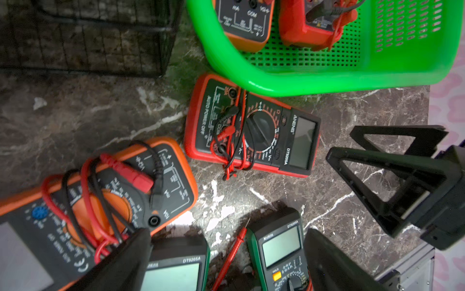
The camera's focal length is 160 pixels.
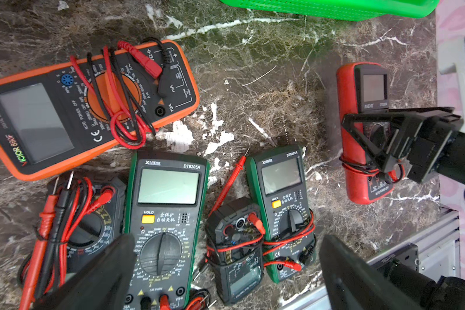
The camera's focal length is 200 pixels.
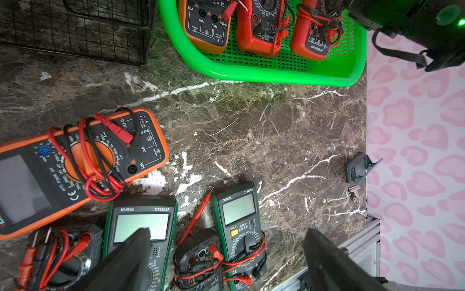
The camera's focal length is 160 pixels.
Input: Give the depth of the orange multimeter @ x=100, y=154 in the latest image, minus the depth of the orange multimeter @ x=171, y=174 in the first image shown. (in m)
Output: 0.024
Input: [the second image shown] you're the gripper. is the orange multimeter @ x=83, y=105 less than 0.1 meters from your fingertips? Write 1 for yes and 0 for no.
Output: 0
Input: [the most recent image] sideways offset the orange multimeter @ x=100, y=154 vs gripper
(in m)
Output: left 0.137
